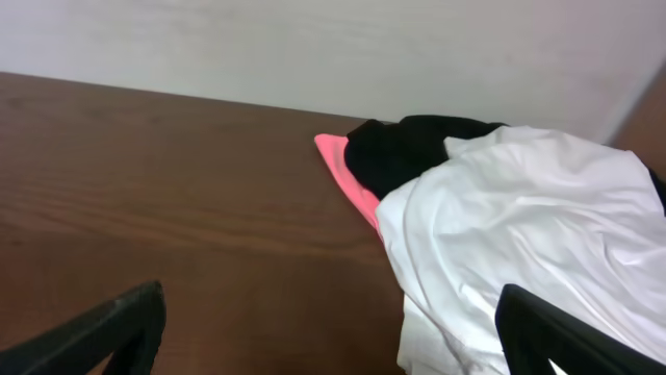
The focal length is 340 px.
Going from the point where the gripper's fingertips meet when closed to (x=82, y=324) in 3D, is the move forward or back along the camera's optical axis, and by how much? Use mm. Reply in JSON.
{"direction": "back", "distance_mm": 27}

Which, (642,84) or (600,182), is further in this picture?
(642,84)

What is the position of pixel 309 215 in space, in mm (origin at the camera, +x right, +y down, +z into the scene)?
(-23, 32, 377)

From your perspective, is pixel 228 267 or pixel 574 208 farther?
pixel 574 208

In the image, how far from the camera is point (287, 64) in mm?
538

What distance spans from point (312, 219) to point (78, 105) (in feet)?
1.350

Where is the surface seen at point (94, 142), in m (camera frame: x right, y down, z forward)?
(-0.302, -0.056, 0.429)

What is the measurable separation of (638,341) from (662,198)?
0.261 metres

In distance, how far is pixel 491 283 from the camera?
30.1 cm

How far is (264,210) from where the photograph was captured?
37.2 centimetres

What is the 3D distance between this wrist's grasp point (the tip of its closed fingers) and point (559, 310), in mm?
56

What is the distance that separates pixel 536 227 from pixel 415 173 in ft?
0.482

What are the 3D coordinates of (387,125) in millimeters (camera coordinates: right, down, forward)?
(83, -87, 485)

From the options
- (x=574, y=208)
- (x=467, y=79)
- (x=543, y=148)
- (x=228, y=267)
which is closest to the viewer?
(x=228, y=267)

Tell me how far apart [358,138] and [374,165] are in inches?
2.18

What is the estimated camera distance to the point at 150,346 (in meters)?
0.089

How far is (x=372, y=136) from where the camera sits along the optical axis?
0.457 metres

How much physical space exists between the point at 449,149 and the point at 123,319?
453mm

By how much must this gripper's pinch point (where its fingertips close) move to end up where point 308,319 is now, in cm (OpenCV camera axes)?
(-1.7, 7.3, 17.8)

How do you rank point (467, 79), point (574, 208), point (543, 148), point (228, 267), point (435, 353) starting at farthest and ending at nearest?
1. point (467, 79)
2. point (543, 148)
3. point (574, 208)
4. point (228, 267)
5. point (435, 353)

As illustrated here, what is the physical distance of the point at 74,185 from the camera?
361 millimetres

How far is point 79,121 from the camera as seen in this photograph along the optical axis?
1.528 feet

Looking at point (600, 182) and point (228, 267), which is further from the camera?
point (600, 182)

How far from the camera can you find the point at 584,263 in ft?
1.143

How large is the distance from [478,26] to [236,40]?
1.211 ft

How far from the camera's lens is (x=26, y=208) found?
325 mm

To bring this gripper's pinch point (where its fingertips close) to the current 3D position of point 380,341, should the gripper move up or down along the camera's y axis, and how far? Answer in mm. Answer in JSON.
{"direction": "down", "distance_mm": 88}
